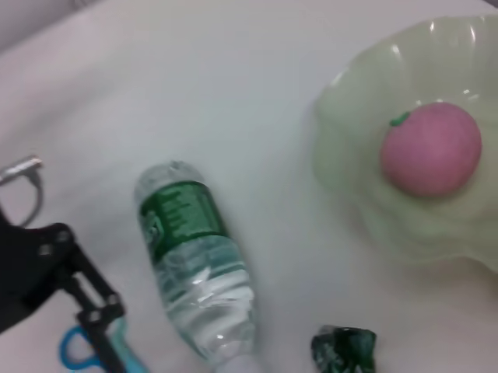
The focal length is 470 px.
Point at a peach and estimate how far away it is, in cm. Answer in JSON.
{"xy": [430, 148], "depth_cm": 30.8}
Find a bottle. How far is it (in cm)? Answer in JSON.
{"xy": [195, 268], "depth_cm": 29.7}
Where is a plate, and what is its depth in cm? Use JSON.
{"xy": [351, 156], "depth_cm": 34.9}
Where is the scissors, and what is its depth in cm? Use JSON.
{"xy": [78, 349], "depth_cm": 34.3}
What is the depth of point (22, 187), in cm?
45.9
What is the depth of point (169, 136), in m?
0.452
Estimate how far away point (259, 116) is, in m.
0.438
